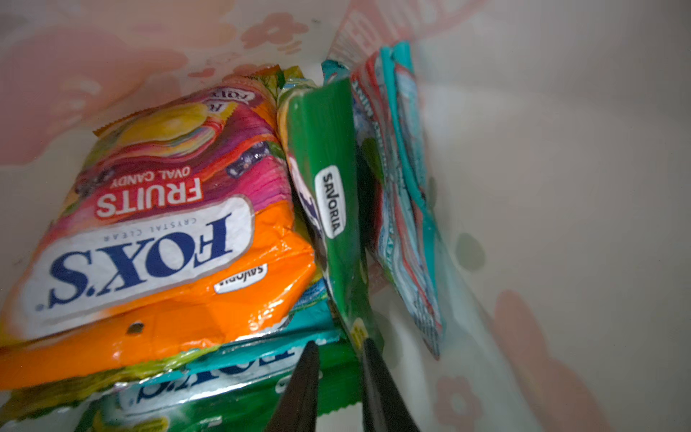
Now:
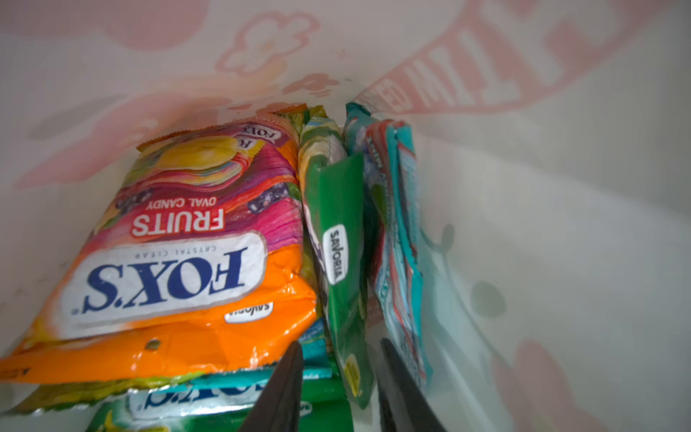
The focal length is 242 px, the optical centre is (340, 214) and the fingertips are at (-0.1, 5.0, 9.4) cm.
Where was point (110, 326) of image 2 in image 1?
[84, 317]
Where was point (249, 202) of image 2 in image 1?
[228, 167]
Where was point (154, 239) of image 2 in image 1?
[123, 219]
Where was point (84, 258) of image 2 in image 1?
[44, 249]
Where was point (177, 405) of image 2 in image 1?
[174, 393]
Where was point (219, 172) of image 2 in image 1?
[190, 140]
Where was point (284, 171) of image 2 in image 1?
[262, 130]
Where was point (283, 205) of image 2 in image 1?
[266, 163]
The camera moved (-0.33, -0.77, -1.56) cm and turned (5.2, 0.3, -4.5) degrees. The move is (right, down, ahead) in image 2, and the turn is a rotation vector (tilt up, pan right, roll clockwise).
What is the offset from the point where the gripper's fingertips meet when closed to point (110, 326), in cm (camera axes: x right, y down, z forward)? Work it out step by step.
Same point in image 1: (84, 317)
Lens distortion: small
Without the rotation = (84, 317) rotated by (-5.2, -0.3, 4.5) degrees = (62, 323)
Shift in x = 62 - 110 = -48 px
Pixels from centre = 62 - 340 = -278 px
Depth = (focal length * move right - pixels from centre * move ahead) / shift = (242 * (-0.33) - (-278) * (-1.56)) / (-48) = (-79.86 - 433.68) / (-48) = -513.54 / (-48) = 10.7 cm
Right of the camera ~ -10.2 cm
Down from the camera ~ 4.6 cm
Offset = (right, down, depth) - fingertips = (-10.2, 4.6, 10.7) - (-0.1, 5.0, 9.4) = (-10.1, -0.4, 1.3) cm
If I closed now, would that point be between the fingertips? no
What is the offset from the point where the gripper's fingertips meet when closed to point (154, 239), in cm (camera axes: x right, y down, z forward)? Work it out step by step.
Same point in image 1: (123, 219)
Lens distortion: small
Without the rotation = (123, 219) rotated by (-5.2, -0.3, 4.5) degrees = (120, 224)
Shift in x = 120 - 154 = -34 px
Pixels from centre = 120 - 340 = -220 px
Depth = (focal length * move right - pixels from centre * move ahead) / shift = (242 * (-0.33) - (-220) * (-1.56)) / (-34) = (-79.86 - 343.2) / (-34) = -423.06 / (-34) = 12.4 cm
Right of the camera = (x - centre x) * depth / focal length = (154 - 340) * 12.4 / 242 = -9.5 cm
Down from the camera = (y - centre y) * depth / focal length = (239 - 214) * 12.4 / 242 = 1.3 cm
Offset = (right, down, depth) - fingertips = (-9.5, 1.3, 12.4) - (-0.1, 5.0, 9.4) = (-9.4, -3.7, 3.0) cm
If I closed now, would that point be between the fingertips? no
